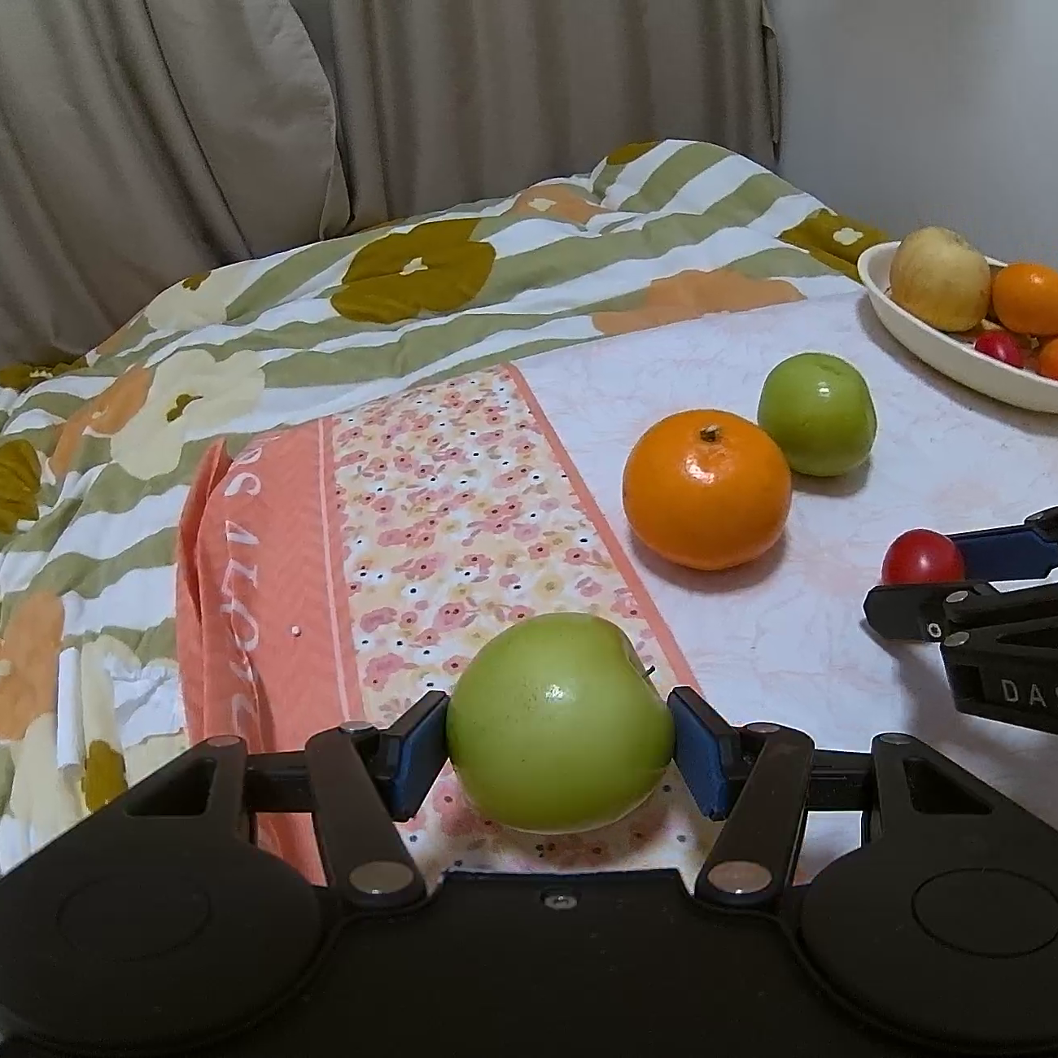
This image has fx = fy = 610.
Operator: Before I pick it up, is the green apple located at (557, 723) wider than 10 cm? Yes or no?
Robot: No.
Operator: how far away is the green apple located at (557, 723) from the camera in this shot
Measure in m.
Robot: 0.120 m.
